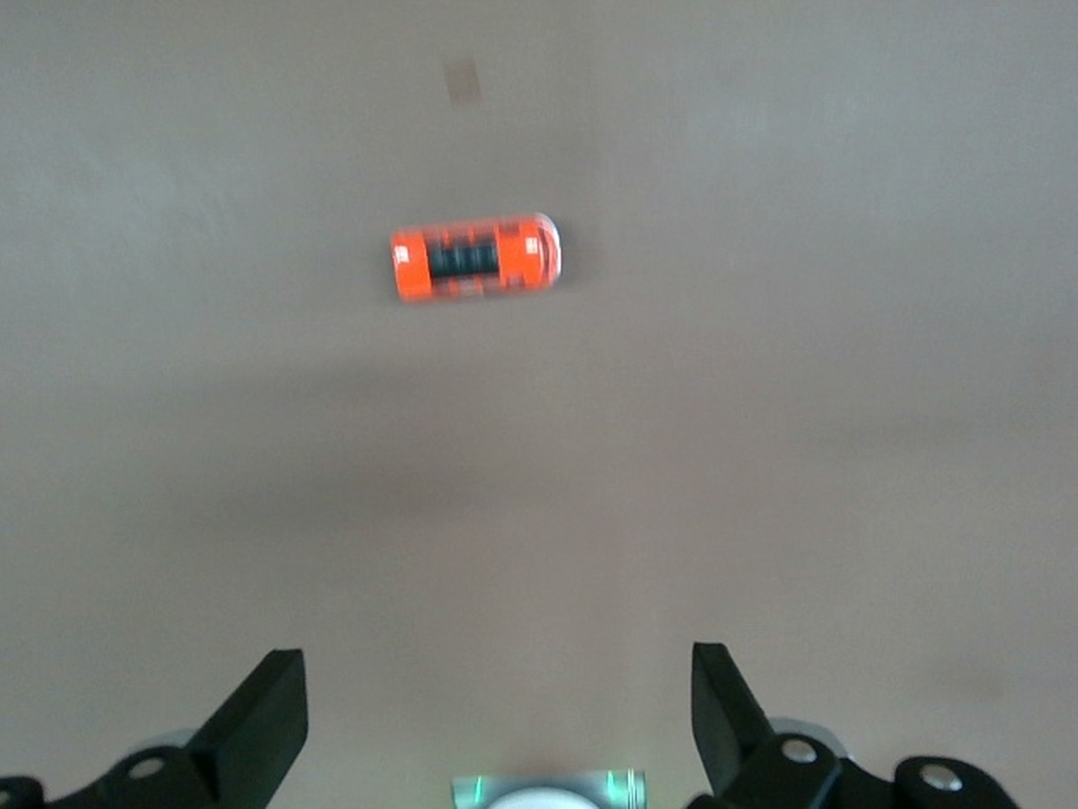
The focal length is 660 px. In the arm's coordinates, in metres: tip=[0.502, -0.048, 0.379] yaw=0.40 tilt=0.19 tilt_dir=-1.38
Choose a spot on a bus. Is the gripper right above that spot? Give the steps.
Bus: pixel (475, 262)
Spot straight below the gripper: (550, 359)
Gap right in the image ≈ -0.051 m
Gap up in the image ≈ 0.080 m
Image right, in the arm's axes = (cos(yaw), sin(yaw)) = (cos(0.40), sin(0.40)) = (0.921, 0.389)
Image up, in the arm's axes = (-sin(yaw), cos(yaw)) = (-0.389, 0.921)
Move = gap right × image right + gap up × image up = -0.051 × (0.921, 0.389) + 0.080 × (-0.389, 0.921) = (-0.078, 0.054) m
New position = tip + move = (0.502, -0.048) + (-0.078, 0.054) = (0.424, 0.006) m
Length of the move = √((-0.078)² + 0.054²) = 0.095 m
Lined up (within 0.02 m)? 0.095 ≥ 0.02, so no
